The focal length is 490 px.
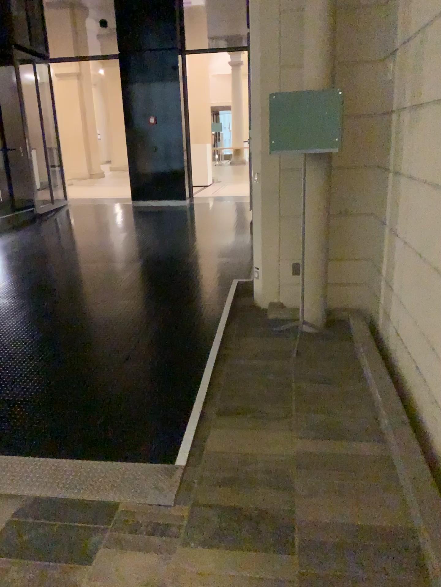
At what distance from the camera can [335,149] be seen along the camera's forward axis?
13.2 feet

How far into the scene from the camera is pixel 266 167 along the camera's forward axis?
4188 millimetres

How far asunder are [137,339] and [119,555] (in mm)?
1946

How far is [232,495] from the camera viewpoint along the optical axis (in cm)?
218

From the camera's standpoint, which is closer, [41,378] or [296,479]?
[296,479]

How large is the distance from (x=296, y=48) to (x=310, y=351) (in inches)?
90.8

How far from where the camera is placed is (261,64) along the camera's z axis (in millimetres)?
4004

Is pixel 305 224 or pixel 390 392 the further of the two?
pixel 305 224

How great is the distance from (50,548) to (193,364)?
157cm

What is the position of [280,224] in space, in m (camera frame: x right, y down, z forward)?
(0.50, -0.57, 4.19)

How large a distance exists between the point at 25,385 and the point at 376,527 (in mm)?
2221

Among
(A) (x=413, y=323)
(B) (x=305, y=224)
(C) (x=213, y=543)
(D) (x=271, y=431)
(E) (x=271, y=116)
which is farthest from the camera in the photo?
(B) (x=305, y=224)

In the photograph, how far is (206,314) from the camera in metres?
4.12

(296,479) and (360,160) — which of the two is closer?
(296,479)

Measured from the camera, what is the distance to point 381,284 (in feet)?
12.3

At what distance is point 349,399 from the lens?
2943 mm

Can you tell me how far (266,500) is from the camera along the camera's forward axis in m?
2.15

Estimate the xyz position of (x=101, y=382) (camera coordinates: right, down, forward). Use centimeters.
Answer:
(-77, 58, 312)

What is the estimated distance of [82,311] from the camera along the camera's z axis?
421 cm

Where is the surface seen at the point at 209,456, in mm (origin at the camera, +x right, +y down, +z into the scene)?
(-62, 827, 2457)

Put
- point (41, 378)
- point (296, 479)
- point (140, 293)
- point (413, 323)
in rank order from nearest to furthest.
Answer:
point (296, 479), point (413, 323), point (41, 378), point (140, 293)

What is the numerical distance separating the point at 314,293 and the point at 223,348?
862 millimetres

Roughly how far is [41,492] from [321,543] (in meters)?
1.25
